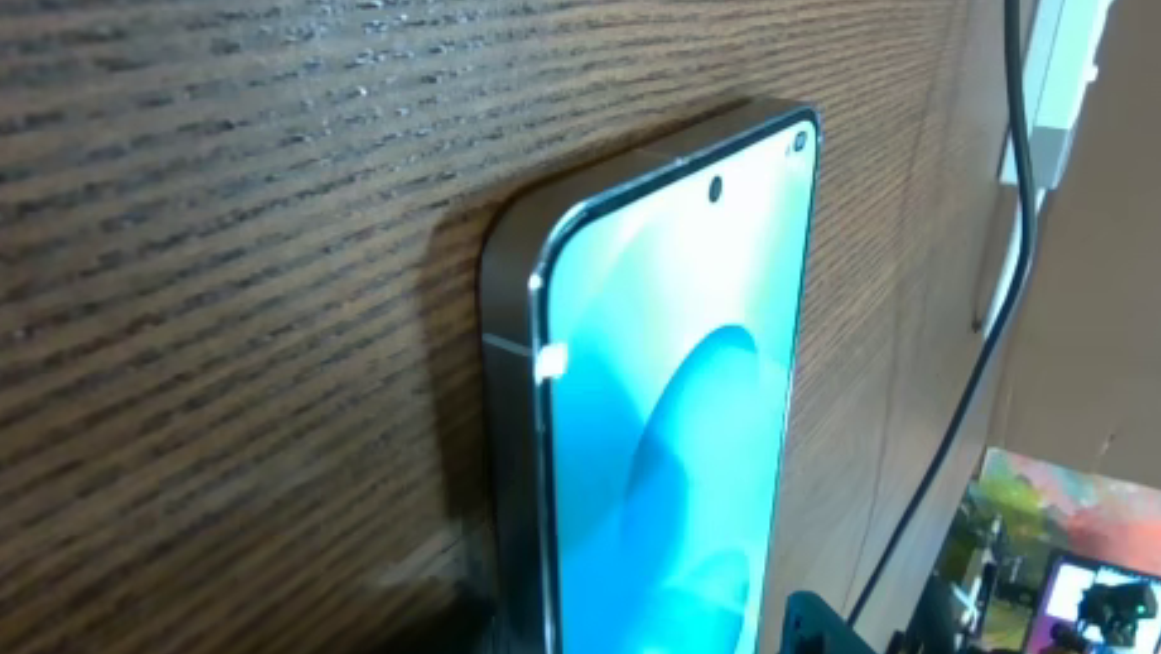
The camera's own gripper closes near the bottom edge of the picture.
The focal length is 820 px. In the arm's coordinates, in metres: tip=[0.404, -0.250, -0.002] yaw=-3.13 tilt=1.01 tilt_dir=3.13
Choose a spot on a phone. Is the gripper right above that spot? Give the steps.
Phone: at (647, 253)
Going straight down, the gripper lands at: (582, 607)
Gap right in the image: about 0.012 m
Gap up in the image: about 0.041 m
Image right, in the arm's axes = (cos(yaw), sin(yaw)) = (cos(-3.13), sin(-3.13)) = (-1.000, -0.012)
Image up, in the arm's axes = (-sin(yaw), cos(yaw)) = (0.012, -1.000)
Move = gap right * image right + gap up * image up = 0.012 * (-1.000, -0.012) + 0.041 * (0.012, -1.000) = (-0.012, -0.041) m
Target = tip + move = (0.404, -0.250) + (-0.012, -0.041) = (0.392, -0.291) m
Distance to move = sqrt((-0.012)^2 + (-0.041)^2) = 0.043 m
Lined up (within 0.02 m)? 0.043 >= 0.02, so no
